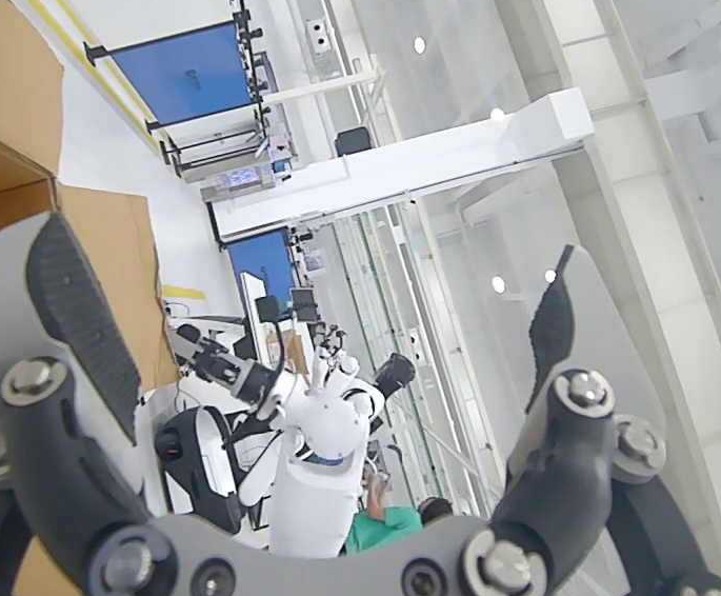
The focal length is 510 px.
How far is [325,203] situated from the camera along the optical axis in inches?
230.77

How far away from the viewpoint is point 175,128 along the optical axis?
14.047 feet

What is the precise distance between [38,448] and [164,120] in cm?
469.5

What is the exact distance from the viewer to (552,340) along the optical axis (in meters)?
0.104

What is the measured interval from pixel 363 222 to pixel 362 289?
1.007m

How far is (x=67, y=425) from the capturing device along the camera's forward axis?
7.9 centimetres

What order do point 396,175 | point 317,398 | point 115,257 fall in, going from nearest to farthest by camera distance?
point 115,257
point 317,398
point 396,175

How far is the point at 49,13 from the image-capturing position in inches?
97.50

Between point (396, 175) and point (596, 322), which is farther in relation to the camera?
point (396, 175)

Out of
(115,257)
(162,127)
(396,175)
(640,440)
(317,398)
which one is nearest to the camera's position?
(640,440)

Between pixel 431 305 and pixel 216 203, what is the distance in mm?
3478

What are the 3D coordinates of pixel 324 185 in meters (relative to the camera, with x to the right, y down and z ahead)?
(-0.408, -1.316, 5.823)

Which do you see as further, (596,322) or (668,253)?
(668,253)

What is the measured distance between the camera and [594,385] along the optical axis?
0.087 meters

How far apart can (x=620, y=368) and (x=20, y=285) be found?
0.109m

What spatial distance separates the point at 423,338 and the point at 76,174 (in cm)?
582.7

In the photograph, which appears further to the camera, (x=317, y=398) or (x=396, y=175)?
(x=396, y=175)

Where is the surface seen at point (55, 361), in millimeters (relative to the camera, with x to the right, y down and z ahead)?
(-52, 11, 83)

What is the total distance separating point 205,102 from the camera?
161.20 inches

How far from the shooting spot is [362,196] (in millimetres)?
5859

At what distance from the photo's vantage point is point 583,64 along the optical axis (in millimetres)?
4738

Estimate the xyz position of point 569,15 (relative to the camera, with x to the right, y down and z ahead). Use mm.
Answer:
(2066, -2756, 4715)

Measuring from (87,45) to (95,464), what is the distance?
3720 millimetres
